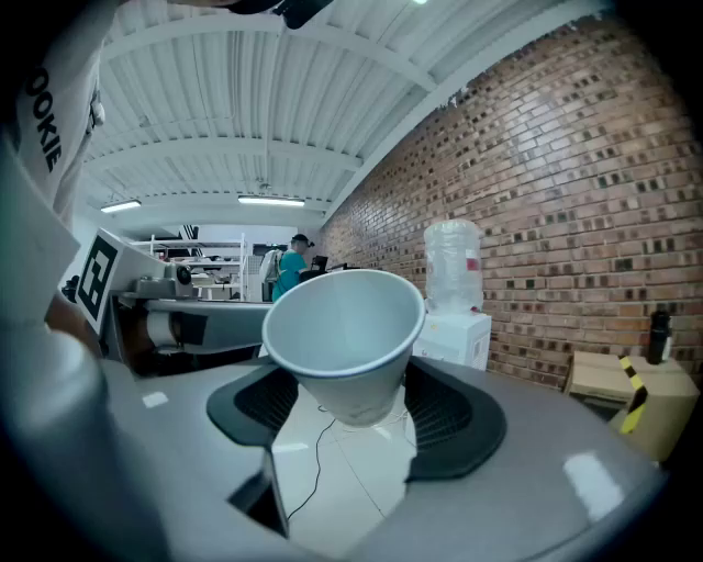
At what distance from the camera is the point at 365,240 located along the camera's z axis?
2.056 meters

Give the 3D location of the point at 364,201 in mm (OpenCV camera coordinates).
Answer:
(145, -987, 2057)

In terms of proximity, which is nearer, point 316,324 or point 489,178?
point 316,324

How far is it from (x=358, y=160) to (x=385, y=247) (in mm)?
1492

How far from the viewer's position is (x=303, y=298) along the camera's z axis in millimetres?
88

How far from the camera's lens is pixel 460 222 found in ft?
2.148

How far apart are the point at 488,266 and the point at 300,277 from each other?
1.331m

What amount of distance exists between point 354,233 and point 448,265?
180.7cm

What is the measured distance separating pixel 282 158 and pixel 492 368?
3213 millimetres

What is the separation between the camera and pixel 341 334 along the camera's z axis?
9.8cm

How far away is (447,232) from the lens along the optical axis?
0.673 metres

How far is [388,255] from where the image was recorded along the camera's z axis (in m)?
1.648

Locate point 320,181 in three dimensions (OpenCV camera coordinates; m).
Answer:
(-0.596, -1.736, 2.755)

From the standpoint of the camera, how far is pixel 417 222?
1276mm

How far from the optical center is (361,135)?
1.735 metres

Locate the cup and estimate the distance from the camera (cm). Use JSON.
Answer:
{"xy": [346, 329], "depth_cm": 9.8}

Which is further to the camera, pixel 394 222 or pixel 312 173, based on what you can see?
pixel 312 173

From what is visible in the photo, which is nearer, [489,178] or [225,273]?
[489,178]
